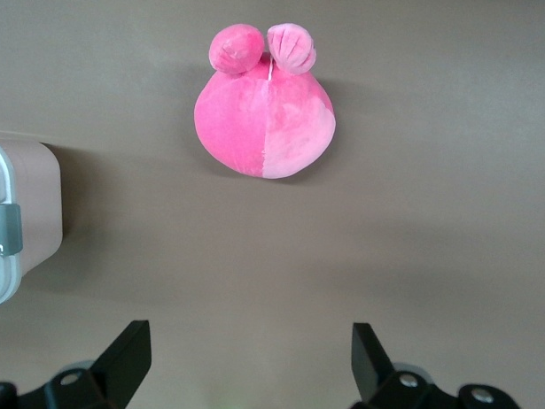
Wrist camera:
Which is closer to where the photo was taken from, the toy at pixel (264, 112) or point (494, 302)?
The toy at pixel (264, 112).
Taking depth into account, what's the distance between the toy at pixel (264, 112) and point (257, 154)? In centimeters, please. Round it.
5 cm.
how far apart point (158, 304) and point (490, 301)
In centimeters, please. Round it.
58 cm.
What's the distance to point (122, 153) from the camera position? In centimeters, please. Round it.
55 cm.
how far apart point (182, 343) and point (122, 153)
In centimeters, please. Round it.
35 cm.
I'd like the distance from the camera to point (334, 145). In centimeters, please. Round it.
54 cm.
